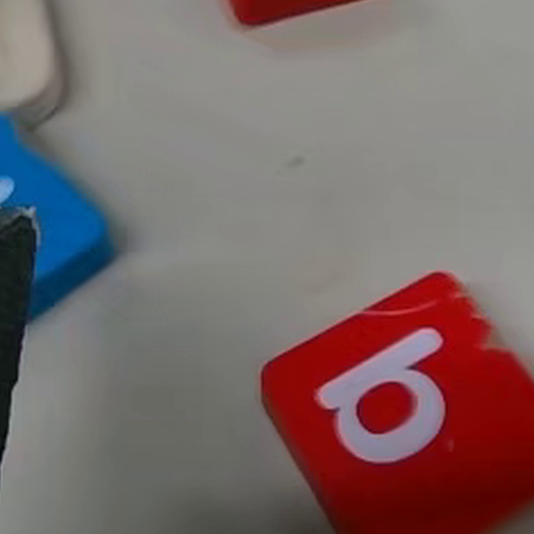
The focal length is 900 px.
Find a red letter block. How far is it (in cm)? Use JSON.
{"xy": [421, 432], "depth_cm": 10.8}
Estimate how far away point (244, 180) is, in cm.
13.9
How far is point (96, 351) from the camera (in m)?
0.122
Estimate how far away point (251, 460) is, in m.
0.114
